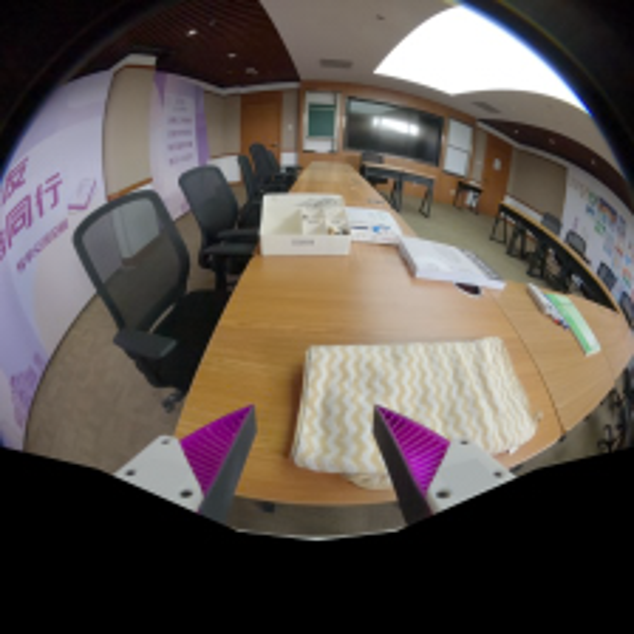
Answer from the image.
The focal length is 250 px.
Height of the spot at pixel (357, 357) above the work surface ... 2.7cm
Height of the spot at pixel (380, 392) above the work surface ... 2.4cm
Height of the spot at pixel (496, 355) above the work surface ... 2.6cm
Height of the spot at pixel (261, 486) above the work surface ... 0.0cm
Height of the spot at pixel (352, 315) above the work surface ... 0.0cm
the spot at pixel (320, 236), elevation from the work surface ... 4.7cm
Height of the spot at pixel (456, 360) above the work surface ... 2.5cm
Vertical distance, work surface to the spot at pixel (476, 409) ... 2.6cm
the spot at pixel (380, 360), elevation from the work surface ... 2.7cm
